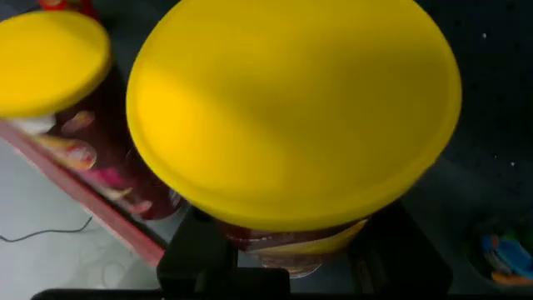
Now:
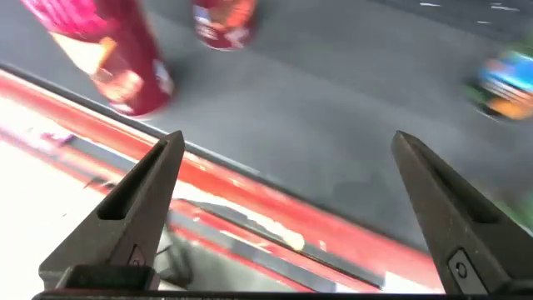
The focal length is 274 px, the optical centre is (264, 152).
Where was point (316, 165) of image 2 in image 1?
out of view
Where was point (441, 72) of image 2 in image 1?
[451, 229]
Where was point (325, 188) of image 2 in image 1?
out of view
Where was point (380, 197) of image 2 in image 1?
out of view
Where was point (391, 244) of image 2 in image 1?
out of view
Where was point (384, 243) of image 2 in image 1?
out of view
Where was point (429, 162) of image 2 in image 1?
on the gripper
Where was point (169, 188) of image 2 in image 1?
on the gripper
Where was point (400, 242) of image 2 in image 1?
out of view
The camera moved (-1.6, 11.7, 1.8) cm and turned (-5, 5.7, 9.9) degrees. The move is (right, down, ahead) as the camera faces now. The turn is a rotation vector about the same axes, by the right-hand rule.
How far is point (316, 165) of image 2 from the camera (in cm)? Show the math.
Same point in image 1: out of view, so can't triangulate
Depth by eye ~ 25.2 cm
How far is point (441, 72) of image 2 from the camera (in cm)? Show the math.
Same point in image 1: (451, 229)
Lens distortion: small
Corrected for the turn = (451, 229) rotated by (5, -5.7, -9.9) degrees = (419, 172)
Disparity in y = 172 - 72 = 100 px
Pixels from centre = 172 - 152 = 20 px
Depth = (focal length * move down - pixels from centre * move ahead) / disparity = (274 * 11.7 - 20 * 1.8) / 100 = (3205.8 - 36) / 100 = 3169.8 / 100 = 31.7 cm
